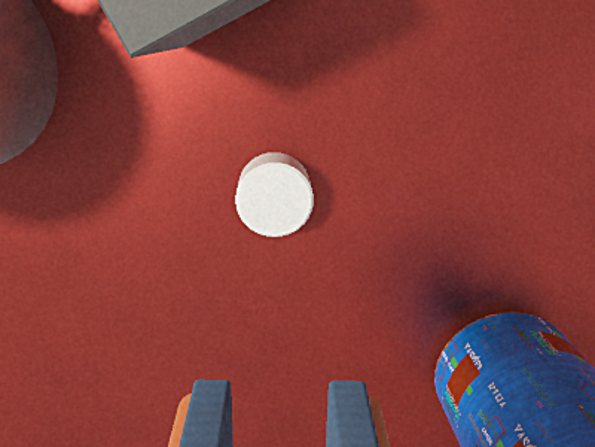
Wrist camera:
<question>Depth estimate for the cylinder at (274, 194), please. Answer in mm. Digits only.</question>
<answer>207</answer>
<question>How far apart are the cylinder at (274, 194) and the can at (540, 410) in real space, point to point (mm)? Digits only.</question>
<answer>124</answer>
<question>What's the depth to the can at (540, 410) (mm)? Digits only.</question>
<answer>193</answer>
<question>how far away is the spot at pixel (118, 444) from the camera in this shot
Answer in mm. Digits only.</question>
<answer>271</answer>
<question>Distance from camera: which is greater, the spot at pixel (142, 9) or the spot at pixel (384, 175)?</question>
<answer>spot at pixel (384, 175)</answer>
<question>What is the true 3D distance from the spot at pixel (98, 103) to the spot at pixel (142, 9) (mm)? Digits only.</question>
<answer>97</answer>
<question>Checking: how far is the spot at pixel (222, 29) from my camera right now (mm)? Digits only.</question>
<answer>204</answer>
